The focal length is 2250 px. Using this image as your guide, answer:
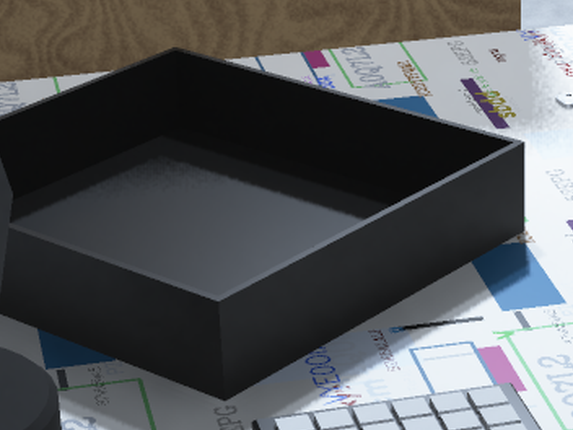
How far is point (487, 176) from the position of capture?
49.03 inches

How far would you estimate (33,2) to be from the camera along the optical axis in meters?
1.769

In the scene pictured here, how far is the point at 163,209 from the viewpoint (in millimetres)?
1331

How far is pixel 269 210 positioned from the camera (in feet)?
4.338

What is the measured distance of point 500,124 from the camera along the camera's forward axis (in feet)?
4.724

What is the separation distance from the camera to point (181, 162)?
1.397 meters

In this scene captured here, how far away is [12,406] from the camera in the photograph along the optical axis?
1.050 m

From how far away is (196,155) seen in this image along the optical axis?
4.611ft

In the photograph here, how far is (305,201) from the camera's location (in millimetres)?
1333
